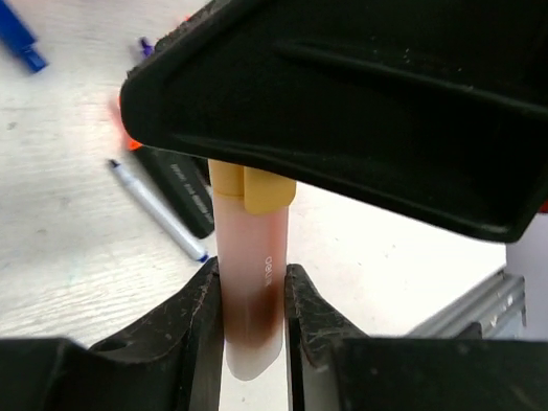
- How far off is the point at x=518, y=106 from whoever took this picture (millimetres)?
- around 67 mm
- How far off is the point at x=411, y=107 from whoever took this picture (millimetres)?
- around 75 mm
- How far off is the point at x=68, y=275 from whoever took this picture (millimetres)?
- around 223 mm
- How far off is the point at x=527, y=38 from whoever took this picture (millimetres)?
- around 68 mm
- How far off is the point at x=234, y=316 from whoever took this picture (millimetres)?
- around 125 mm
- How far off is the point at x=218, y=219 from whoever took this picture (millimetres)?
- around 110 mm
